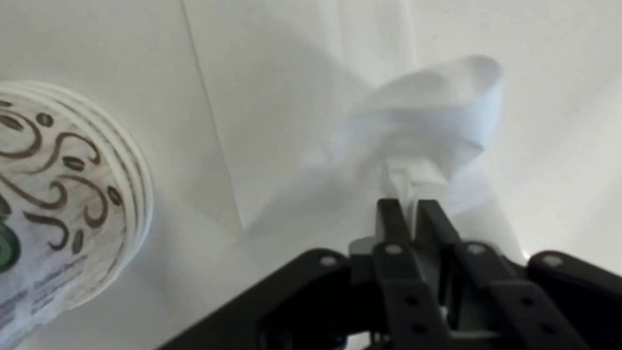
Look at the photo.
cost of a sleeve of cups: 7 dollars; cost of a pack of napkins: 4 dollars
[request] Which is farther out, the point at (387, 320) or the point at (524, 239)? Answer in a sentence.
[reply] The farther one is the point at (524, 239).
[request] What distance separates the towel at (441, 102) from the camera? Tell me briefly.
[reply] About 16.9cm.
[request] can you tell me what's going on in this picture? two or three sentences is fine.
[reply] a black gripper reaches in from the bottom and pinches a thin, folded white sheet that looks like a paper towel or napkin. on the left there's what looks like a stack of paper cups with brown swirls and coffee beans printed on it. the surface underneath is pale and plain.
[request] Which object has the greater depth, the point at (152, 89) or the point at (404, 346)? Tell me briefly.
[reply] Farther: the point at (152, 89)
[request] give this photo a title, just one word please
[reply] pinched
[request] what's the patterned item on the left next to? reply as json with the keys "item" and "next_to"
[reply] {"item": "stack of paper cups", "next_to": "white paper sheet"}
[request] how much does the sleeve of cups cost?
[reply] the sleeve of cups costs 7 dollars.
